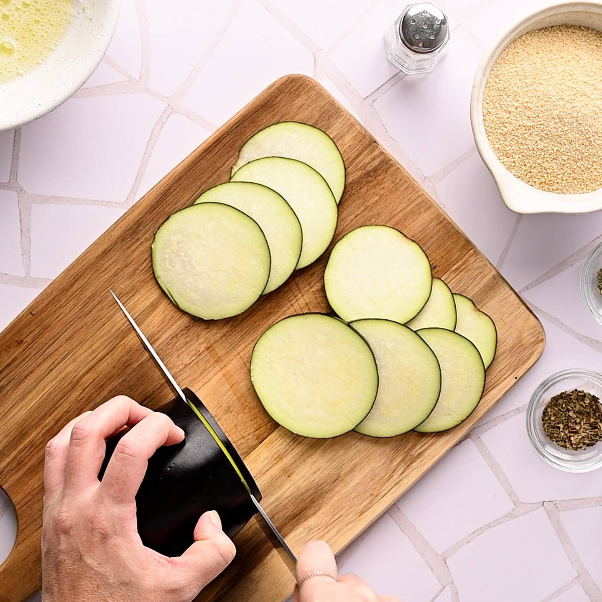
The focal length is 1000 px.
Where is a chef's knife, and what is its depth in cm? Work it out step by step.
Pixel: (176, 387)
Edges: (110, 291), (294, 575)
Span in pixels = √((294 − 110)² + (575 − 291)²) = 338 px
Physical span ≈ 23.2 cm
Depth = focal length × physical span ÷ span in pixels = 1000 × 23.2 ÷ 338 = 68.6 cm
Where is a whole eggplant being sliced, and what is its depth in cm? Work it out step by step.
Pixel: (190, 483)
Edges: (175, 555), (204, 406)
Span in pixels = √((204 − 175)² + (555 − 406)²) = 152 px
Physical span ≈ 9.9 cm
Depth = focal length × physical span ÷ span in pixels = 1000 × 9.9 ÷ 152 = 65.1 cm
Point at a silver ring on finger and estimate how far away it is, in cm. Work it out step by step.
Pixel: (312, 577)
Edges: (297, 582), (328, 573)
Span in pixels = √((328 − 297)² + (582 − 573)²) = 32 px
Physical span ≈ 2.1 cm
Depth = focal length × physical span ÷ span in pixels = 1000 × 2.1 ÷ 32 = 65.6 cm
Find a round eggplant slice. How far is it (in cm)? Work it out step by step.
Pixel: (314, 375)
Edges: (264, 333), (365, 417)
Span in pixels = √((365 − 264)² + (417 − 333)²) = 131 px
Physical span ≈ 9.3 cm
Depth = focal length × physical span ÷ span in pixels = 1000 × 9.3 ÷ 131 = 71.0 cm
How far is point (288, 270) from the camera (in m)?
0.712
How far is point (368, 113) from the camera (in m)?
0.764
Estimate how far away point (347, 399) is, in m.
0.704
